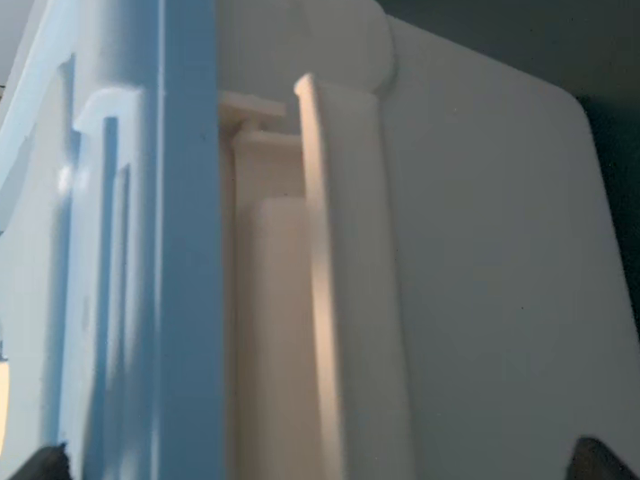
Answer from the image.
<question>Using depth, how far is the surface at 213,475 from the surface at 471,316?
1: 0.8 in 2: 3.0 in 3: 1.6 in</question>
<answer>2</answer>
<question>How long would a straight line from the surface at 500,15 to the surface at 158,347 be?
1: 8.7 in 2: 16.6 in 3: 31.4 in</question>
<answer>1</answer>
<question>Report the depth difference of the surface at 471,316 with respect to the surface at 165,225.
1: 2.1 in 2: 4.7 in 3: 22.3 in 4: 10.2 in</question>
<answer>1</answer>
<question>The surface at 158,347 is how far from the camera?
1: 3.5 in 2: 1.8 in 3: 1.0 in 4: 6.5 in</question>
<answer>1</answer>
<question>How distant is the surface at 165,225 from the surface at 487,361?
1: 1.7 in 2: 0.8 in 3: 6.8 in 4: 3.4 in</question>
<answer>4</answer>
<question>Is the surface at 487,361 nearer than 10 in to the camera or not?
1: No 2: Yes</question>
<answer>2</answer>
<question>From the camera, how far is the surface at 232,319?
1: 3.9 in 2: 2.7 in 3: 1.8 in</question>
<answer>1</answer>
